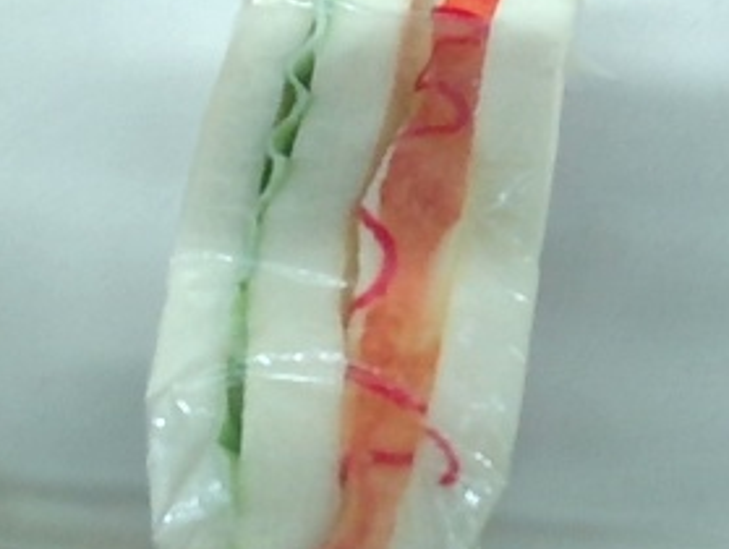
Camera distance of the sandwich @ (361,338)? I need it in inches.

4.5 in.

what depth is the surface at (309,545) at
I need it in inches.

4.4 in.

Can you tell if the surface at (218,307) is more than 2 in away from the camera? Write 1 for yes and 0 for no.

1

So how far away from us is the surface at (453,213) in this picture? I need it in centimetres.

11.7 cm.

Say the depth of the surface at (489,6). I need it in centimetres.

12.2 cm.

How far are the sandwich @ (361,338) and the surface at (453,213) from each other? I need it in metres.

0.018 m.

